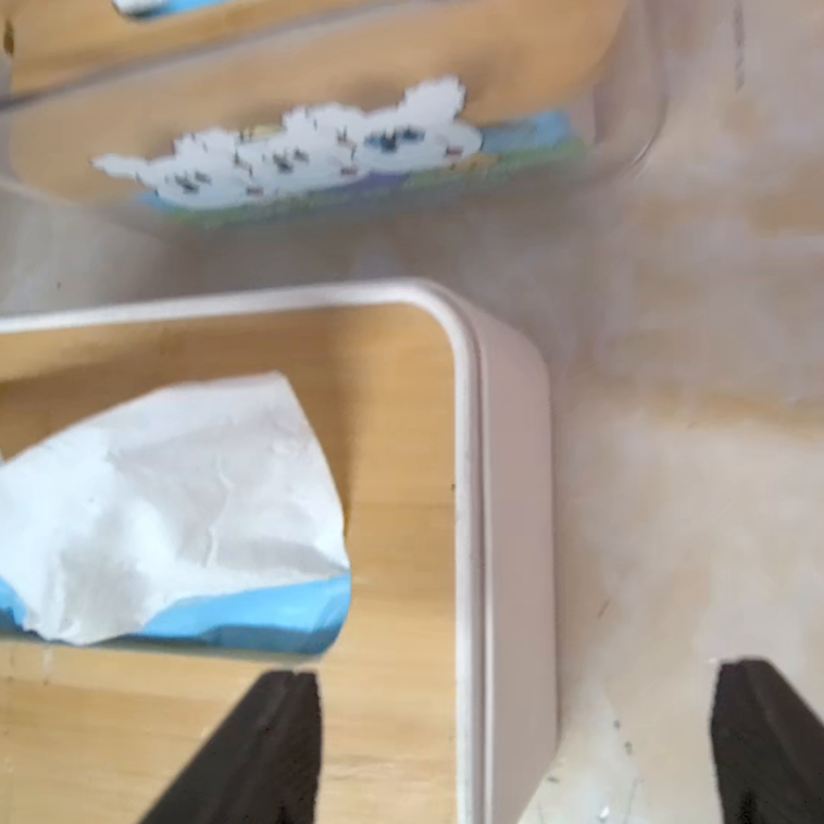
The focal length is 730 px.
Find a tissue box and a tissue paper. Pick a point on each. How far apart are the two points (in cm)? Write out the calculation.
Tissue box: at (11, 746), depth ≈ 17.2 cm
Tissue paper: at (177, 497), depth ≈ 14.5 cm
Gap across the image ≈ 8.1 cm
Depth gap = 17.2 − 14.5 = 2.7 cm
Total distance = √(gap across the image² + depth gap²) = √(8.1² + 2.7²) = 8.5 cm
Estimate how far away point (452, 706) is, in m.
0.14
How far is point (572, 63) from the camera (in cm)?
15.5
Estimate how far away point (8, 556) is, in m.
0.15
